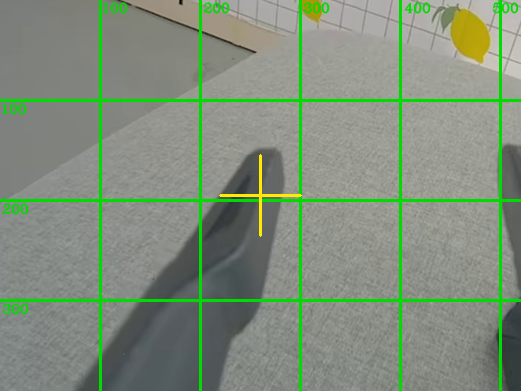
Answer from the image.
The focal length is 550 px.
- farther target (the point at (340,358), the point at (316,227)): point at (316,227)
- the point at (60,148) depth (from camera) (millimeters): 1009
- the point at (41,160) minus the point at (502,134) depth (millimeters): 604
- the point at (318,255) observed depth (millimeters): 295
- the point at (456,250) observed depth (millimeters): 292
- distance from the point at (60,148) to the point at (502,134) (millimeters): 813
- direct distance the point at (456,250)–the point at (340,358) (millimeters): 92
